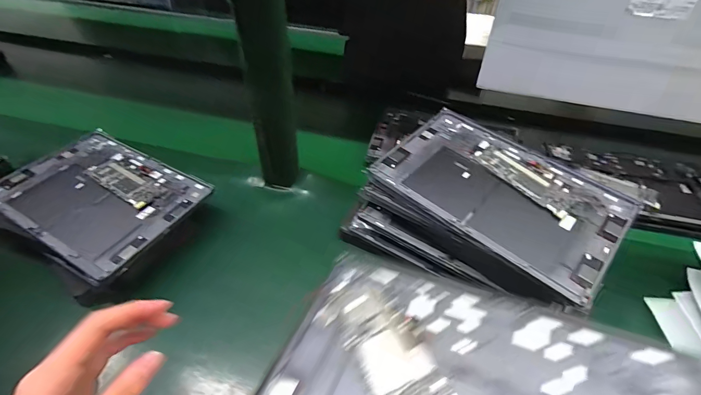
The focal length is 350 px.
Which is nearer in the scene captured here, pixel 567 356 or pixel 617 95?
pixel 567 356

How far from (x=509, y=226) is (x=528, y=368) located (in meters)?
0.165

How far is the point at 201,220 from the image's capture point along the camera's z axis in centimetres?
47.4

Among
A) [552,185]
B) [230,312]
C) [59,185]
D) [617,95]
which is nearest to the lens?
[552,185]

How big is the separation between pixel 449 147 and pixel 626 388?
29.8 cm

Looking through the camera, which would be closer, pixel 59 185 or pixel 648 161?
pixel 59 185

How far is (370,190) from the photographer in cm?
43.9

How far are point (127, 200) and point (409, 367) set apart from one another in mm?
405

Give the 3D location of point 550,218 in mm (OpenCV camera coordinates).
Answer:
(214, 23, 379)

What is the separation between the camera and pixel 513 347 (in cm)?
25.1

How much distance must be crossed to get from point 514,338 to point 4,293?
55.7cm

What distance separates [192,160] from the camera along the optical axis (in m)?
0.685

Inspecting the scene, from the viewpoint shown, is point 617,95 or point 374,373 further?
point 617,95

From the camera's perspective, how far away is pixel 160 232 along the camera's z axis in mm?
421

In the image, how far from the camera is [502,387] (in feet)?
0.764

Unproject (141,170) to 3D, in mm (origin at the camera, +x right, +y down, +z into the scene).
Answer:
(-292, -38, 494)

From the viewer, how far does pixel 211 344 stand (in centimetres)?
55.6

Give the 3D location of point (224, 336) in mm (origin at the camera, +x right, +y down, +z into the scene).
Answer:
(-203, 224, 570)

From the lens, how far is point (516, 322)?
0.852ft

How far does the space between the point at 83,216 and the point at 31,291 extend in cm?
11.1

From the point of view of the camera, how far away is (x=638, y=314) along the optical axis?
0.433 m

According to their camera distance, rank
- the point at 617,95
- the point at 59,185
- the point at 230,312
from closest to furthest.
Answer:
1. the point at 59,185
2. the point at 230,312
3. the point at 617,95

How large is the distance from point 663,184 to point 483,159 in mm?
365
